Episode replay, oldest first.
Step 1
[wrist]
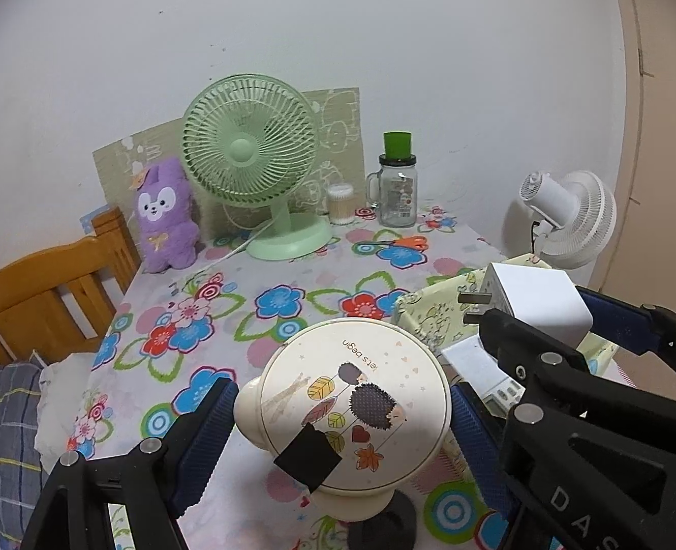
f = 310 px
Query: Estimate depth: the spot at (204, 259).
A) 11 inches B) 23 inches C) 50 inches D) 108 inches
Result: B
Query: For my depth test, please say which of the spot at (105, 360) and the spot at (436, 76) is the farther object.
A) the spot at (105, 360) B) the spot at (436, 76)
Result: B
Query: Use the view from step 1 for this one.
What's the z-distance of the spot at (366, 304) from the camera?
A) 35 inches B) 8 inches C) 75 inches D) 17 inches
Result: D
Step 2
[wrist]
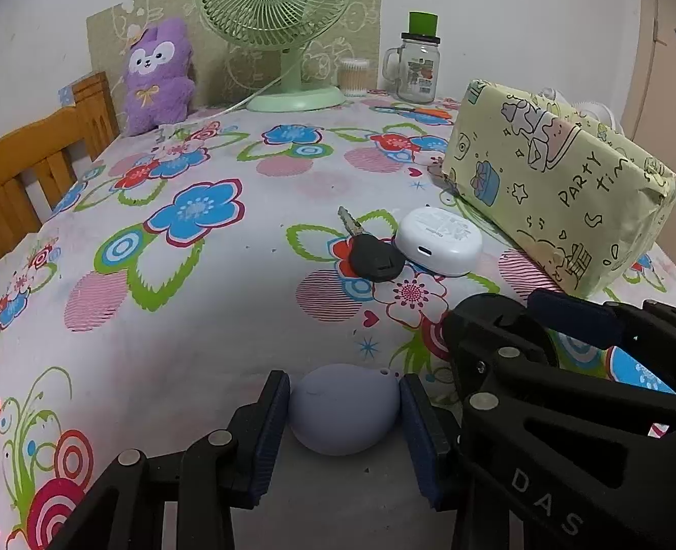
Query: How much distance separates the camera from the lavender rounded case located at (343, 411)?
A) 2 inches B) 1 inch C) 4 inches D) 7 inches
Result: C
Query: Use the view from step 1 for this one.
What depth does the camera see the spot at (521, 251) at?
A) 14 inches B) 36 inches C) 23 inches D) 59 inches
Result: B
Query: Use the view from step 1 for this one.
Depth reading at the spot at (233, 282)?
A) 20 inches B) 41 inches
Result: A
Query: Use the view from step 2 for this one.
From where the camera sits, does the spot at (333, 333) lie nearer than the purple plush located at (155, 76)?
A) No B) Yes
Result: B
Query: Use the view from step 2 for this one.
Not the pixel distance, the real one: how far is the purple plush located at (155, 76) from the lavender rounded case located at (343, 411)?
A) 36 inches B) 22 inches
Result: B
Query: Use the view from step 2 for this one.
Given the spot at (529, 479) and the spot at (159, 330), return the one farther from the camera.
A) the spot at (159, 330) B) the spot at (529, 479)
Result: A
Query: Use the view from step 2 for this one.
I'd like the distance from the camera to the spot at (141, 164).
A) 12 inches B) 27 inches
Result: A
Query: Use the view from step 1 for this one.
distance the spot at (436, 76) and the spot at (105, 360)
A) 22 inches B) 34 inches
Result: B
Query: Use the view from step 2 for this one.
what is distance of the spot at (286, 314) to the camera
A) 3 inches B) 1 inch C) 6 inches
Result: C
